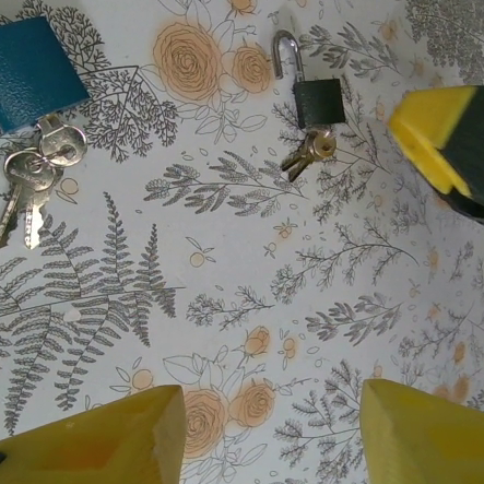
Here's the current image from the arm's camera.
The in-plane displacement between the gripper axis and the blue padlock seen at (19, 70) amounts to 9.8 centimeters to the left and 6.2 centimeters up.
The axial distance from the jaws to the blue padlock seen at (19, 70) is 10.7 centimeters.
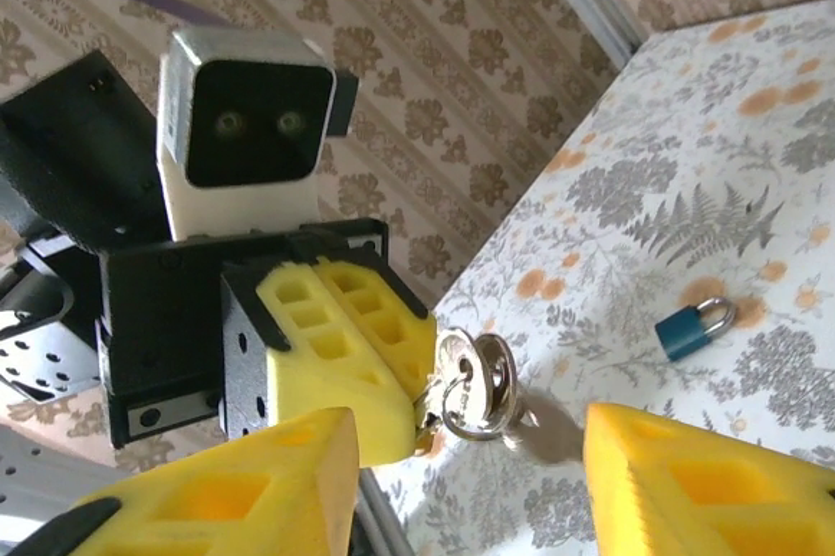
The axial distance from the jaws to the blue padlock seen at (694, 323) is 28.7 centimeters.
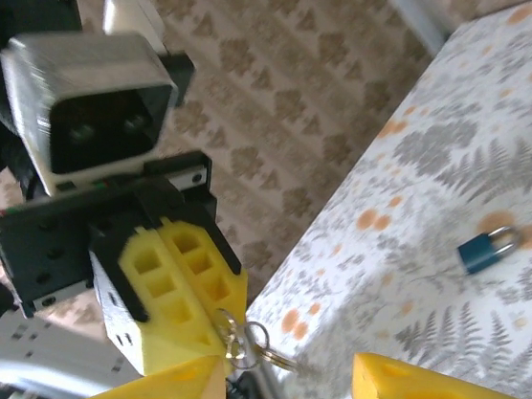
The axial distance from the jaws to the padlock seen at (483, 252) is 26.3 centimeters.
